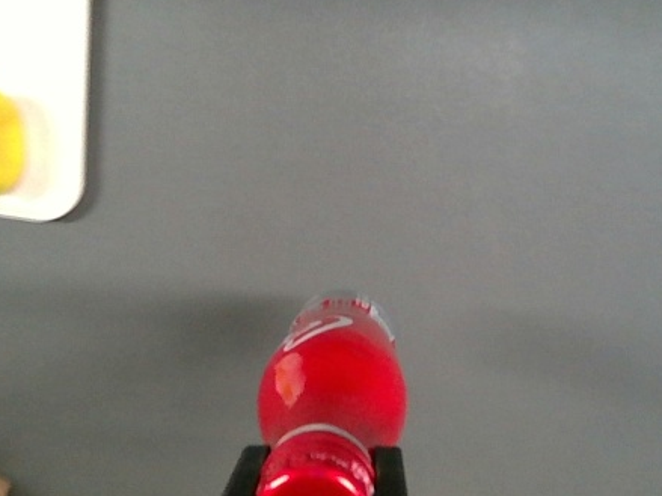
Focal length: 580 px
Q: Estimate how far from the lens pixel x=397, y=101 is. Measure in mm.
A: 451 mm
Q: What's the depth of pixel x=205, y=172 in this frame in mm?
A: 466 mm
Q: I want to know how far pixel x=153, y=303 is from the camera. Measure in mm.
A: 485 mm
